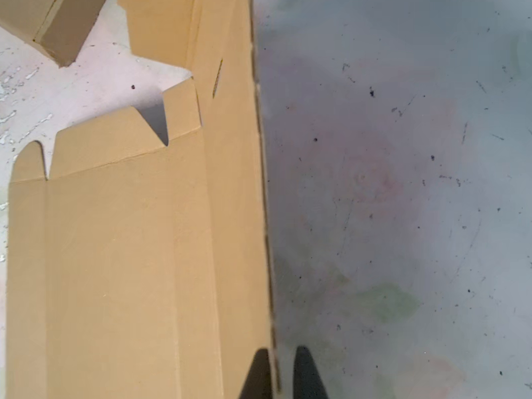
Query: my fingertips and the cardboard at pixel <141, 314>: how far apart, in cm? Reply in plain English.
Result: About 20.8 cm from the cardboard at pixel <141, 314>.
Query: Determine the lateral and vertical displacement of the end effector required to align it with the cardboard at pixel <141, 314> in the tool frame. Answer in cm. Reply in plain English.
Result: Move 10.5 cm left and 12.4 cm down.
